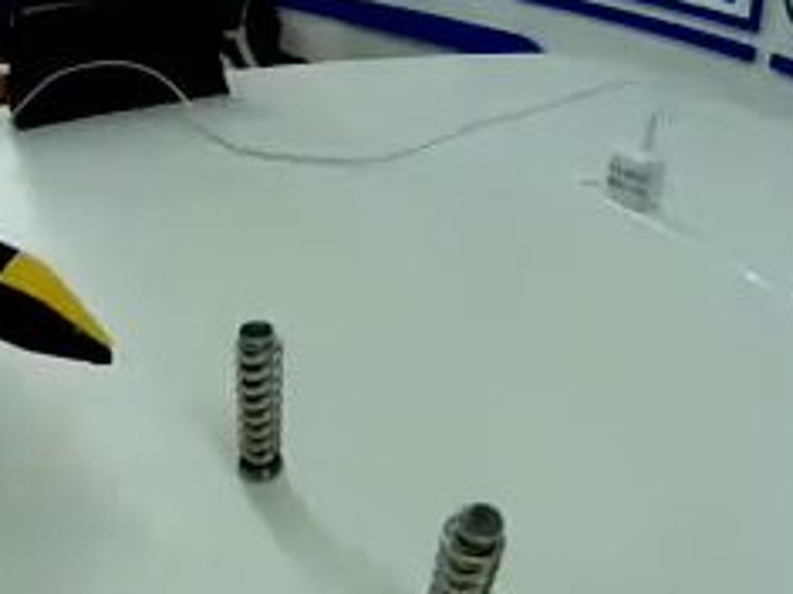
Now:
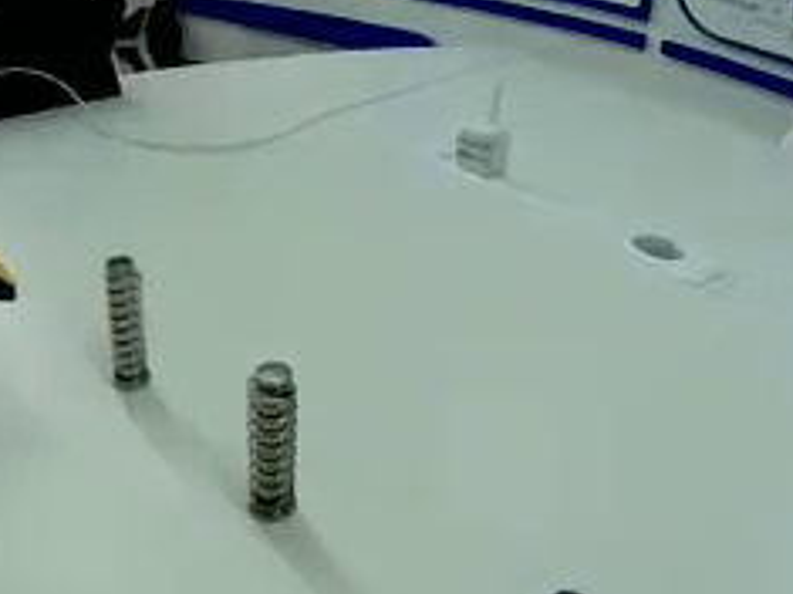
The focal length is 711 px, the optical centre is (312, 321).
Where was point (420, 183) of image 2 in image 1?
[558, 211]
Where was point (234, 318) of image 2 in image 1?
[381, 386]
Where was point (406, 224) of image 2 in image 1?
[563, 266]
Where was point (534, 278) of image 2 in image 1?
[709, 342]
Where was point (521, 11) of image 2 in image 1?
[628, 18]
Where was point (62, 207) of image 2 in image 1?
[167, 226]
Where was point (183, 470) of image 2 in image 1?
out of view
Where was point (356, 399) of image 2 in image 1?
[534, 506]
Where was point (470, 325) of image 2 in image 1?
[651, 404]
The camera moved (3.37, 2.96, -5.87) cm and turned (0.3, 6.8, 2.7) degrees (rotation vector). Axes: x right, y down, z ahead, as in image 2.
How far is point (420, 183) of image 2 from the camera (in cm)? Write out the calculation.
Same point in image 1: (558, 211)
Lens distortion: too large to triangulate
Depth by eye ≈ 54.3 cm
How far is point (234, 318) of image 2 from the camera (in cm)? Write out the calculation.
Same point in image 1: (381, 386)
Lens distortion: small
Without the rotation = (381, 386) rotated by (-0.3, -6.8, -2.7) degrees = (299, 388)
Disparity in y = 388 − 318 = 70 px
Pixels from centre = 388 − 321 = 67 px
Depth = (focal length × move down − pixels from centre × move ahead) / disparity = (711 × 2.96 − 67 × (-5.87)) / 70 = (2104.56 − (-393.29)) / 70 = 2497.85 / 70 = 35.7 cm
